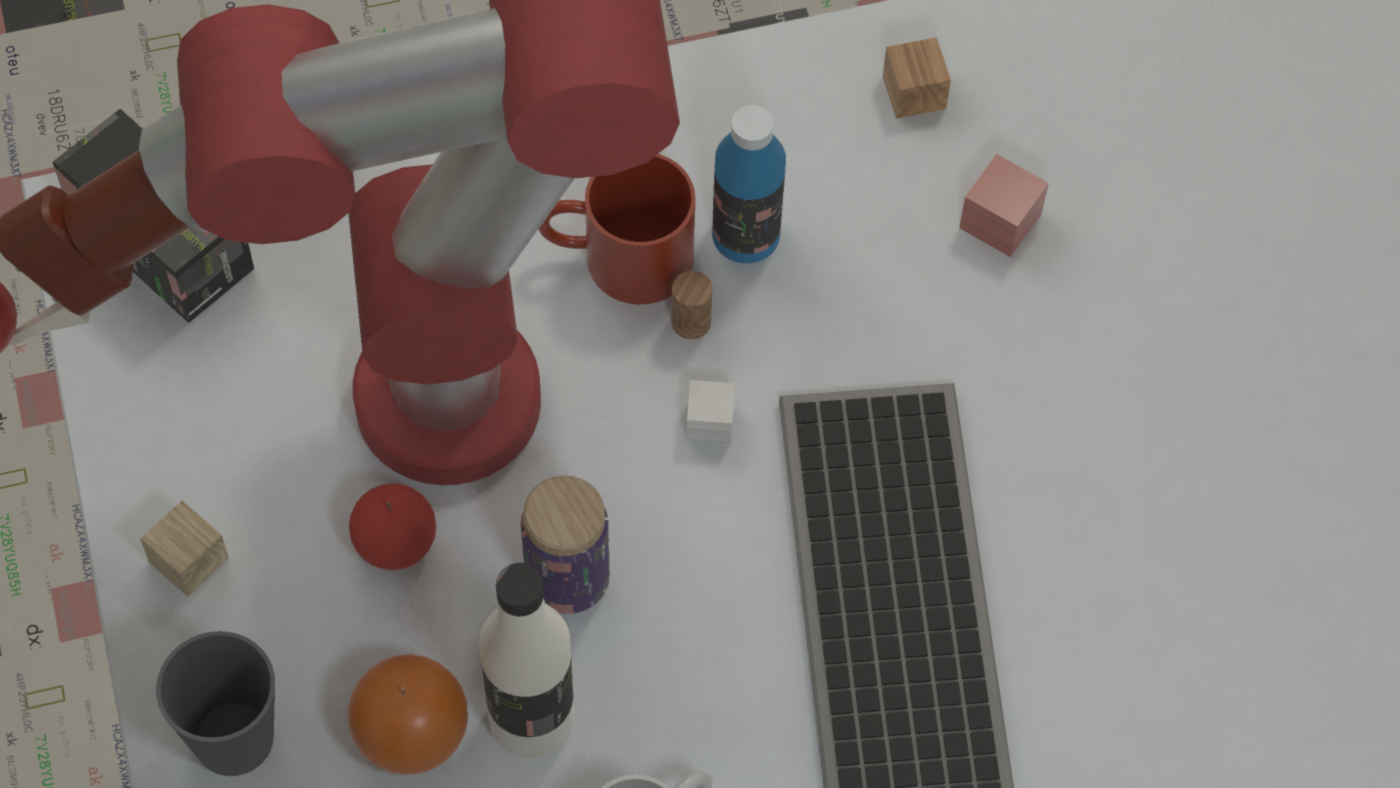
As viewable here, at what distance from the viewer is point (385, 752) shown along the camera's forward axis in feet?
6.574

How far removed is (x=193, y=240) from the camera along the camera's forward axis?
85.15 inches

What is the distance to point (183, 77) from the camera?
1867 millimetres

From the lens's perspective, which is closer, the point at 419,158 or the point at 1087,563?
the point at 1087,563

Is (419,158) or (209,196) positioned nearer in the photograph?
(209,196)

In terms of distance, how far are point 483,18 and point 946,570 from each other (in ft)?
1.858

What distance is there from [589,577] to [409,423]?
0.188m

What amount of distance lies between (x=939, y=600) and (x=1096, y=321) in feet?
0.886

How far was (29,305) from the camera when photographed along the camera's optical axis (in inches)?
122.09

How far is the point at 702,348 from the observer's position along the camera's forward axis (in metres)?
2.215

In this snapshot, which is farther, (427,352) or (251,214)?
(427,352)

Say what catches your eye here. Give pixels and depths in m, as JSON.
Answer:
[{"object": "jar", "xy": [567, 542], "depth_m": 2.015}, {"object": "cube", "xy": [1003, 205], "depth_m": 2.223}]

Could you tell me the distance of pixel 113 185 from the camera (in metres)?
1.894

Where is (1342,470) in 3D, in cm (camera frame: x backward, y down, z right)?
(-217.7, 5.6, 47.2)

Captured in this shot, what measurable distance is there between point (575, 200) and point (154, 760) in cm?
50.6

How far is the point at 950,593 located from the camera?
83.00 inches

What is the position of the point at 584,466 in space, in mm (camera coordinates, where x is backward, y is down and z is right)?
(-2168, 53, -84)

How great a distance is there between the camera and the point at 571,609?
6.891 feet
